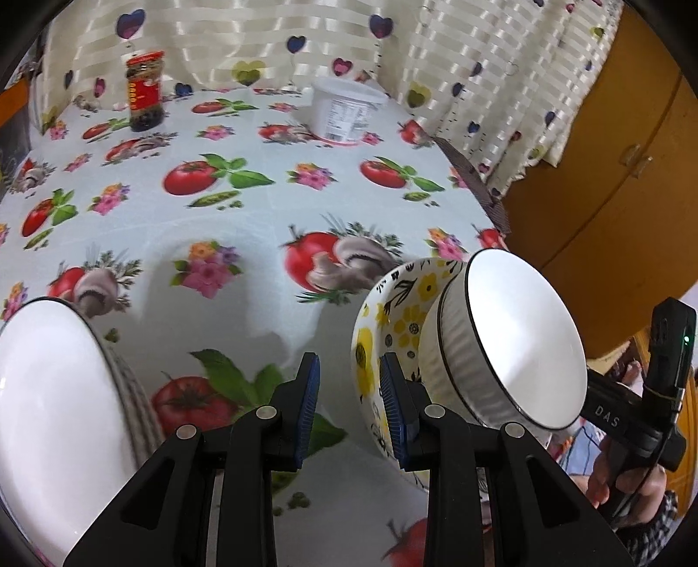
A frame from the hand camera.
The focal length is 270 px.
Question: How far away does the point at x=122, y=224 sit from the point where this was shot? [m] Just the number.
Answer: 0.187

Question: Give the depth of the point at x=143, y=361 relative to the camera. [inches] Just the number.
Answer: 5.5

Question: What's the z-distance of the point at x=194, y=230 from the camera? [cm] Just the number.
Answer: 20.8

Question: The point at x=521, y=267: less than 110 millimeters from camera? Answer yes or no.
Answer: No.

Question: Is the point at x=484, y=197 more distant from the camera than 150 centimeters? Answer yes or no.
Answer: No.

